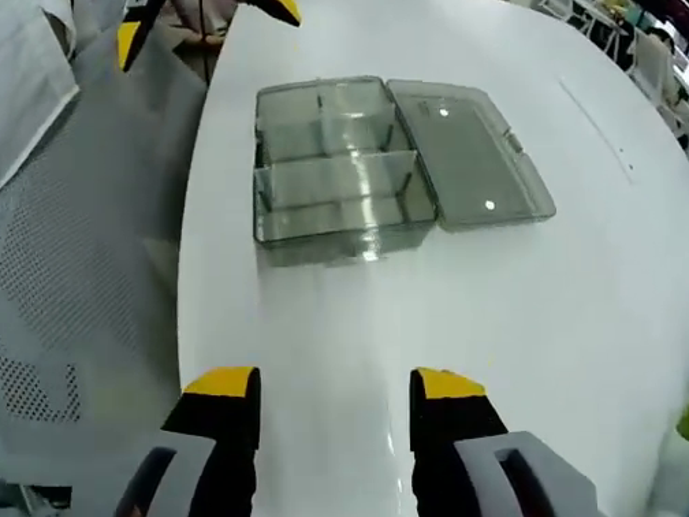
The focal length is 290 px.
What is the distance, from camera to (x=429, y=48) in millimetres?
344

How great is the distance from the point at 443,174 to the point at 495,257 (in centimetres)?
8.0

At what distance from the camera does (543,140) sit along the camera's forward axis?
0.271 metres

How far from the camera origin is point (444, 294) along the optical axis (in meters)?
0.202

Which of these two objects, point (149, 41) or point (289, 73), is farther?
point (289, 73)

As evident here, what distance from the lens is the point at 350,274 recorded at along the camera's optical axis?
0.208m

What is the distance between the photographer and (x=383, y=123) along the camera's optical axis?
0.729ft

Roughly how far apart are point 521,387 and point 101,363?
29.5cm

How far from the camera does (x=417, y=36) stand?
1.186 ft

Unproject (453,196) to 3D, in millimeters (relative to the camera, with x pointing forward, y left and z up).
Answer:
(200, -81, 45)

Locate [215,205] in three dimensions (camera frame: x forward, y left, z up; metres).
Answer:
(0.230, 0.112, 0.045)

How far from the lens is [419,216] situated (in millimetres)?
203

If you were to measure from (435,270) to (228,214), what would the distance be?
0.172 metres

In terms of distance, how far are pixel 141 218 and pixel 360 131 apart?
21.8cm

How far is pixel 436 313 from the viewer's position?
0.647 feet

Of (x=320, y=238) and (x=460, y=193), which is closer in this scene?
(x=320, y=238)

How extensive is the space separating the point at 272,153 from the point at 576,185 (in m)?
0.330

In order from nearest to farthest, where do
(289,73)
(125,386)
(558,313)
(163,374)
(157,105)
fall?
(125,386) → (163,374) → (558,313) → (157,105) → (289,73)

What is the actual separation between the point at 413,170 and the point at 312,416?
18.7 cm

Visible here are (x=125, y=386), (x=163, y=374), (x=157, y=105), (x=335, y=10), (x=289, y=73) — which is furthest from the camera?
(x=335, y=10)

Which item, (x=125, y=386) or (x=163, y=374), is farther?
(x=163, y=374)

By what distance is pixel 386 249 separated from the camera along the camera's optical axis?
205mm

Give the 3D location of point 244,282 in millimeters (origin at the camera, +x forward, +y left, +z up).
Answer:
(205, 74, -18)
